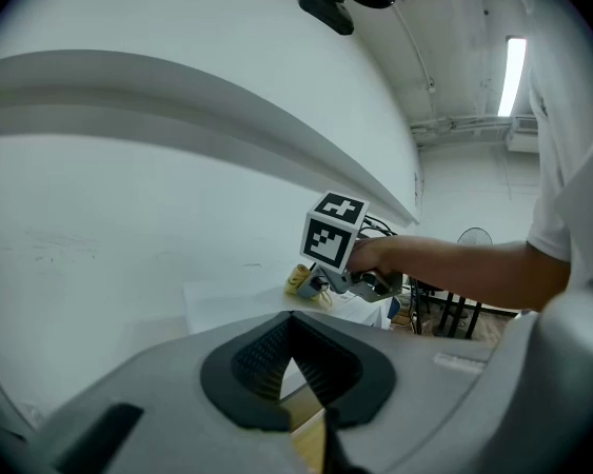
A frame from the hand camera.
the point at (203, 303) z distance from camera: 25 centimeters
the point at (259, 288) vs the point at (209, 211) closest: The point at (259, 288)
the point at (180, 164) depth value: 37 centimeters
